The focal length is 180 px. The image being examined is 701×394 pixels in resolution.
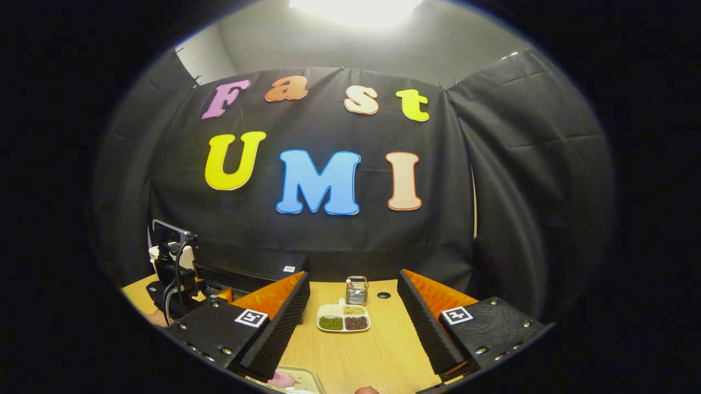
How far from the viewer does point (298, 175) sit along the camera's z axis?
665 mm

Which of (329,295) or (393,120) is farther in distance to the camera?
(393,120)

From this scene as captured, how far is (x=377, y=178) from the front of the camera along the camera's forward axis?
70.8cm

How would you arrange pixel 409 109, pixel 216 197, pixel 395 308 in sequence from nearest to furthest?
pixel 395 308
pixel 216 197
pixel 409 109

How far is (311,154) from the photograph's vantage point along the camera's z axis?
2.222ft

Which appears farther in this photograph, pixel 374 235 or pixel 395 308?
pixel 374 235

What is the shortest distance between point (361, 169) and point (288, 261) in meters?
0.48

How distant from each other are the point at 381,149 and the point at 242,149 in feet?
2.03

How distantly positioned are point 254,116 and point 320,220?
2.137 feet

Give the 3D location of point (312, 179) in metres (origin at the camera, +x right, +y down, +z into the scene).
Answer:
(-0.155, -0.093, 0.671)

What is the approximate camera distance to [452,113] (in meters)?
0.79

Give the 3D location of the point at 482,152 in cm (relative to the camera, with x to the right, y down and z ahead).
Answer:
(64.9, -27.3, 66.1)

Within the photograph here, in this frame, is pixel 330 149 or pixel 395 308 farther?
pixel 330 149

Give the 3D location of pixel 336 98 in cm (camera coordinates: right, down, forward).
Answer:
(-7.6, -56.8, 71.8)

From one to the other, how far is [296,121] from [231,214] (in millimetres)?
544

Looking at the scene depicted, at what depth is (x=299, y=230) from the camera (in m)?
0.66

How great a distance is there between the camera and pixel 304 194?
663 millimetres

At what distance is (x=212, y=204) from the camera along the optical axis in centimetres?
61.5

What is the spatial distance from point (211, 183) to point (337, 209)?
24.21 inches

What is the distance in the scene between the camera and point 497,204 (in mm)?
586

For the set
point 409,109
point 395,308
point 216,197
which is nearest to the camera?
point 395,308

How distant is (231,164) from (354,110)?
630 mm

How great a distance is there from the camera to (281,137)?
668mm
